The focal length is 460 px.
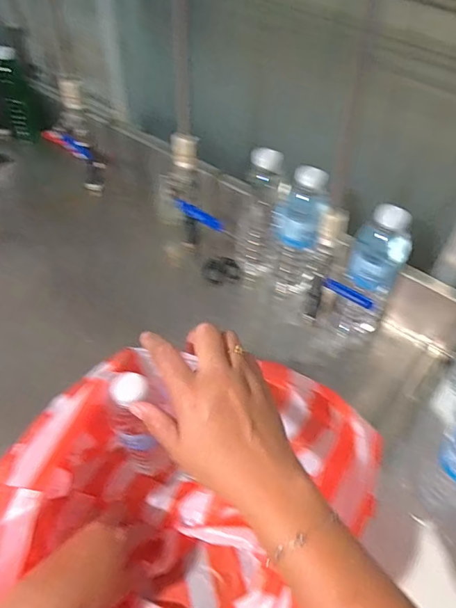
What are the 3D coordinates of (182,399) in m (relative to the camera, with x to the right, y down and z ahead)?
(-0.032, 0.068, 0.329)

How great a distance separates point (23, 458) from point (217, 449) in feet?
0.648

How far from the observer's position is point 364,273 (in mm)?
599

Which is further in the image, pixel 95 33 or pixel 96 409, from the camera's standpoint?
pixel 95 33

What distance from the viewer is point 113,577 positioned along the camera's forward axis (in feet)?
1.296

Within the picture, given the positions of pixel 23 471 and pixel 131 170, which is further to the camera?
pixel 131 170

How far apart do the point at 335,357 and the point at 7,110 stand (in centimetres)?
90.1

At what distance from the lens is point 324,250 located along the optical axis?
61.2cm

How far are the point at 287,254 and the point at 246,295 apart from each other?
4.64 inches

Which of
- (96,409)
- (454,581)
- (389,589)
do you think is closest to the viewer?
(389,589)

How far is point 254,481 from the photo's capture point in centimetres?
30.4

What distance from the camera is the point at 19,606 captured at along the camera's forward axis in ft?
1.183

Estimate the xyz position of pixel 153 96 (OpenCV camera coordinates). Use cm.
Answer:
(-15.1, -41.8, 93.2)

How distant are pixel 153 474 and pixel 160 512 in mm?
51

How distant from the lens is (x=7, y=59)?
95.2 centimetres

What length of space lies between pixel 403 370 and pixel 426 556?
0.771 ft

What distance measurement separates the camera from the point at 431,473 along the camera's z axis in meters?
0.595

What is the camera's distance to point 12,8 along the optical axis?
1056 millimetres

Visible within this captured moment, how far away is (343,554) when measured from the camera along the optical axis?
0.912 feet

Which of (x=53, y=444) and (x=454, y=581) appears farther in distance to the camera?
(x=454, y=581)

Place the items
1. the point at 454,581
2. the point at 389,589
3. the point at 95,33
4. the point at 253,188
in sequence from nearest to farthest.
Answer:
the point at 389,589, the point at 454,581, the point at 253,188, the point at 95,33

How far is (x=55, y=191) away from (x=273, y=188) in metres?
0.750

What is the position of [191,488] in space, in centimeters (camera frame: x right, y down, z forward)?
(-4.2, 20.9, 52.7)
